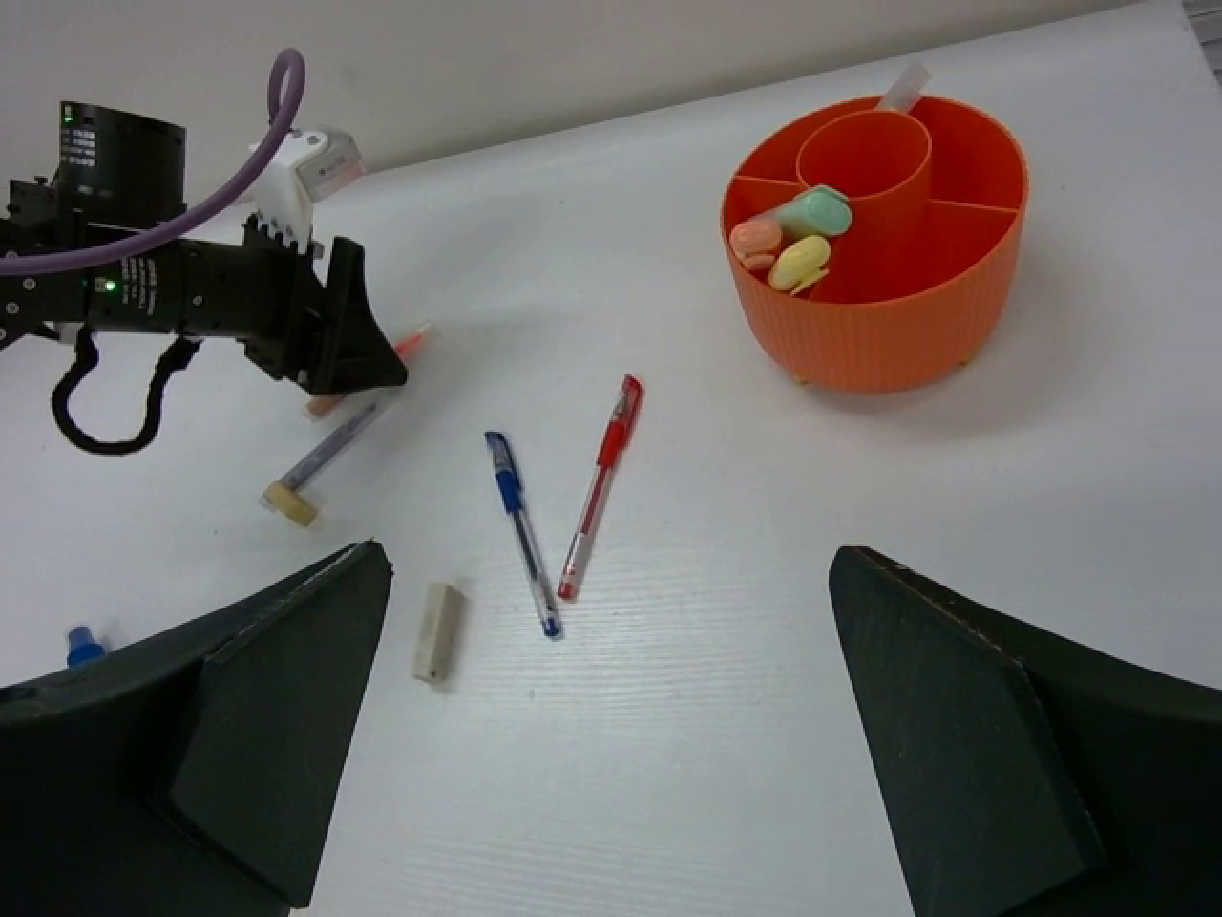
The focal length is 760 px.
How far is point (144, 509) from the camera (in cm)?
57.9
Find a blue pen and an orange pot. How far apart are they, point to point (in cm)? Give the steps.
Blue pen: at (520, 533), depth ≈ 45.0 cm
Orange pot: at (898, 325), depth ≈ 35.5 cm
Difference across the image ≈ 21.8 cm
Depth difference = 45.0 - 35.5 = 9.5 cm
Straight-line distance = √(difference across the image² + depth difference²) = √(21.8² + 9.5²) = 23.8 cm
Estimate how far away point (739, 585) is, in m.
0.395
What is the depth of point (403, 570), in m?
0.470
